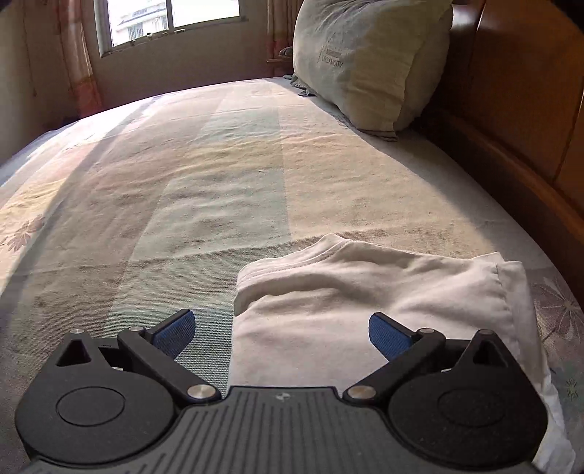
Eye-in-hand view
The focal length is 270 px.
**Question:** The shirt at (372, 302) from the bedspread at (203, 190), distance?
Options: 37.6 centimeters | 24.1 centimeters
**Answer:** 24.1 centimeters

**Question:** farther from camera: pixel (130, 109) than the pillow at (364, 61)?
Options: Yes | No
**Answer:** Yes

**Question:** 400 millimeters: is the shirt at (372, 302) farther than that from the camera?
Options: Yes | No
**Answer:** No

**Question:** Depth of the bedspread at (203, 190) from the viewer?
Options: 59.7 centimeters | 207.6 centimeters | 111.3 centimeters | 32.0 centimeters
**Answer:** 32.0 centimeters

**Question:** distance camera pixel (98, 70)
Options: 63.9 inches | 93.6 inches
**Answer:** 63.9 inches

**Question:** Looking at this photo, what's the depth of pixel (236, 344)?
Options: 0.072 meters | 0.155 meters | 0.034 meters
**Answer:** 0.155 meters

